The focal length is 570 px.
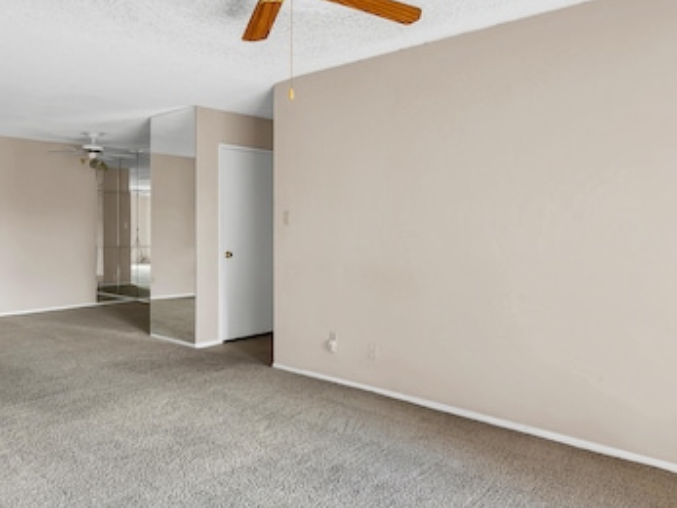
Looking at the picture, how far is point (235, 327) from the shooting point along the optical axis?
582 centimetres

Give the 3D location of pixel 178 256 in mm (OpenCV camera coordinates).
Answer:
(-1604, 15, 5761)

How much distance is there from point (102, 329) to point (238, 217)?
2189mm

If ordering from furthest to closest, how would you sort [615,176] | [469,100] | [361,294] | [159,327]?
[159,327], [361,294], [469,100], [615,176]

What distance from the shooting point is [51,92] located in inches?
194

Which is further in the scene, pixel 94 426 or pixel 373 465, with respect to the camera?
pixel 94 426

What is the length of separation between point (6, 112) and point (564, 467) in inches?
233

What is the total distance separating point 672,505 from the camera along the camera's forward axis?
97.0 inches

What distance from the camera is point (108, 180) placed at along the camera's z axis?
312 inches

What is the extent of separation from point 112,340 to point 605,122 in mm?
4997

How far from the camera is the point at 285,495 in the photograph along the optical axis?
8.53 ft

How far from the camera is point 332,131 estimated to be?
421 cm

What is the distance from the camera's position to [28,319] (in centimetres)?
712

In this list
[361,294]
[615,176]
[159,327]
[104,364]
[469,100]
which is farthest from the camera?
[159,327]

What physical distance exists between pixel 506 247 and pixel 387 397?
1372 millimetres

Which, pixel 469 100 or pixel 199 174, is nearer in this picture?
pixel 469 100

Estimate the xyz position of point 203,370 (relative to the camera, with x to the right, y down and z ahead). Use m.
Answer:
(-1.09, 0.93, 4.71)

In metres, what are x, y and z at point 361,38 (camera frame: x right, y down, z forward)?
(0.15, -1.37, 3.52)

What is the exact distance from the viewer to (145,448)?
3.14m

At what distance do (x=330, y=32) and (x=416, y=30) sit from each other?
1.72 ft

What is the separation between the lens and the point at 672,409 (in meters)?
2.75

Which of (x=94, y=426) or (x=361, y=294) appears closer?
(x=94, y=426)

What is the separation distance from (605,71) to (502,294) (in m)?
1.35
